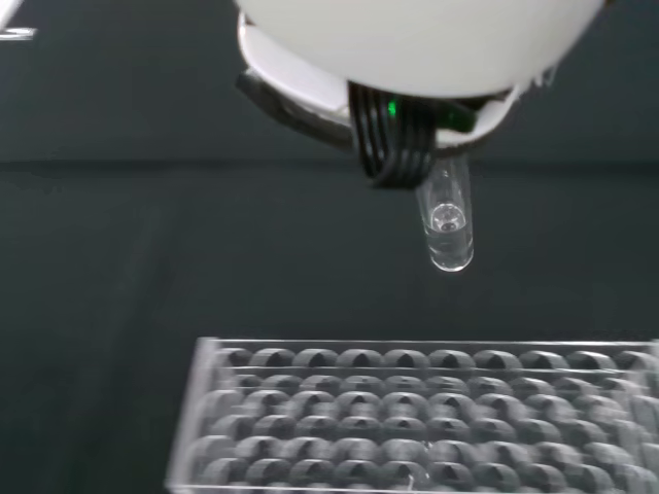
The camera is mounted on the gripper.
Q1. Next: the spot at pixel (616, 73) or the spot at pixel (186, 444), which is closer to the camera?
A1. The spot at pixel (186, 444).

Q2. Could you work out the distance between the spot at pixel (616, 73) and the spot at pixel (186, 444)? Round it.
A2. 46 centimeters.

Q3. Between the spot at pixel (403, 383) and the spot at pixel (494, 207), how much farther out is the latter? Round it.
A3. 8 centimeters.

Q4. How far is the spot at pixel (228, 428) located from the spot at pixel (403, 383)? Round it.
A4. 11 centimeters.

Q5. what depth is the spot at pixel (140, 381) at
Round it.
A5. 42 centimeters.

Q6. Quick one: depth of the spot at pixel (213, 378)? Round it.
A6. 40 centimeters.

